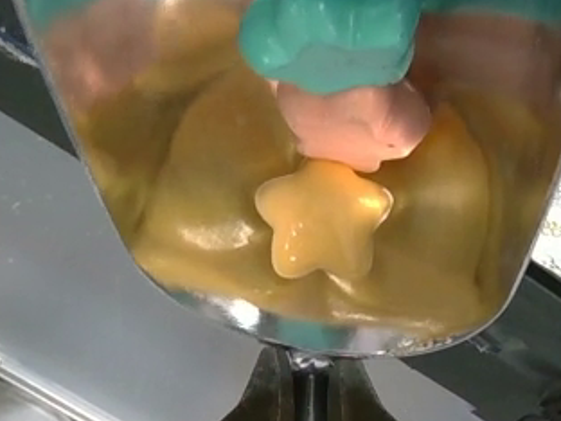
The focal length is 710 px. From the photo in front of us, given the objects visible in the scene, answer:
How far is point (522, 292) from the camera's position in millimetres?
340

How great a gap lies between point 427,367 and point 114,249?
0.707 ft

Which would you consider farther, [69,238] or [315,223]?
[69,238]

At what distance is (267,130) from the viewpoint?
0.322 ft

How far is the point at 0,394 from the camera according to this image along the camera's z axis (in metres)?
0.983

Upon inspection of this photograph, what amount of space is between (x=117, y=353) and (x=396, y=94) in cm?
54.2

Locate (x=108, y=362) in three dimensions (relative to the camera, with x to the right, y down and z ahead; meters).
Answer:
(-0.149, 0.133, 0.615)

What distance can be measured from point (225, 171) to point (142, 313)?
17.16 inches

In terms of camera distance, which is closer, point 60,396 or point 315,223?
point 315,223

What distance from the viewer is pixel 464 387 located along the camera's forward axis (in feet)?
1.374

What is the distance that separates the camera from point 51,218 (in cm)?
47.6

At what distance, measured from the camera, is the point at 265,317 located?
109 mm

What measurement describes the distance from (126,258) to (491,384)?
246 millimetres

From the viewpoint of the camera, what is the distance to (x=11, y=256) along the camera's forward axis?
54.2 centimetres

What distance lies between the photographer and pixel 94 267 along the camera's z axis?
0.499 metres

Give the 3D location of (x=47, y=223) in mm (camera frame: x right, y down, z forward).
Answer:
(-155, 10, 482)

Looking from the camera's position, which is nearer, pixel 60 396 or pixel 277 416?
pixel 277 416

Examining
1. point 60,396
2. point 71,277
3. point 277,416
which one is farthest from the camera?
point 60,396

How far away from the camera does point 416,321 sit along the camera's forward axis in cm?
10.7

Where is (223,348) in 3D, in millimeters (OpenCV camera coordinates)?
(-41, 100, 510)

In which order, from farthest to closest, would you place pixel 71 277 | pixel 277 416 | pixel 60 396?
pixel 60 396 > pixel 71 277 > pixel 277 416

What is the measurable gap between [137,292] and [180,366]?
3.62 inches

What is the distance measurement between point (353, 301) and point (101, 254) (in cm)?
39.9
